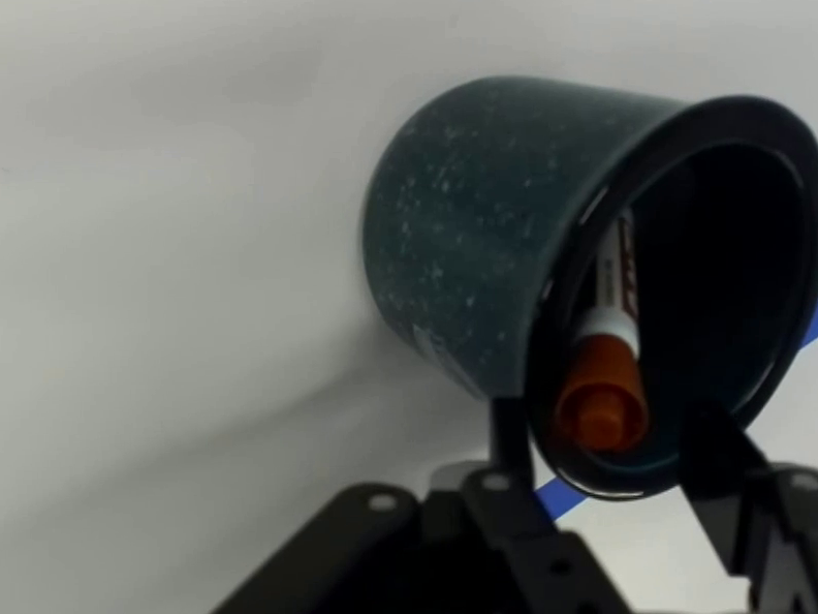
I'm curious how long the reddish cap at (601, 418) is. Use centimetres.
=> 2.6 cm.
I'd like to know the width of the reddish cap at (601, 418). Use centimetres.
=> 1.7 cm.
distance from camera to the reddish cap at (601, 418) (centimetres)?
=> 15.7 cm.
